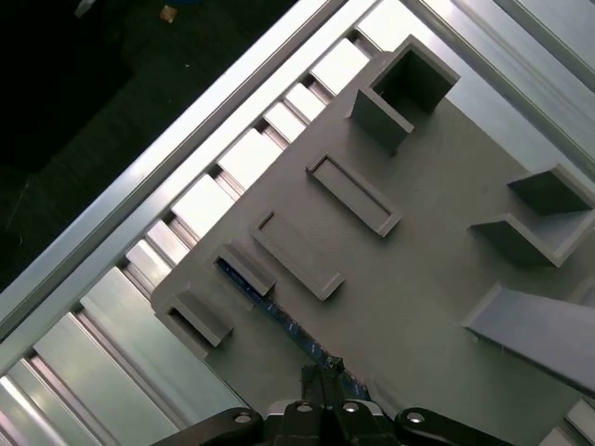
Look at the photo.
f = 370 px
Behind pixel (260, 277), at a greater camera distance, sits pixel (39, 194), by 89 cm.
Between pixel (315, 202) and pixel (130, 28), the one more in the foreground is pixel (315, 202).
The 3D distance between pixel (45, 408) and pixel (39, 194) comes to 109 cm.
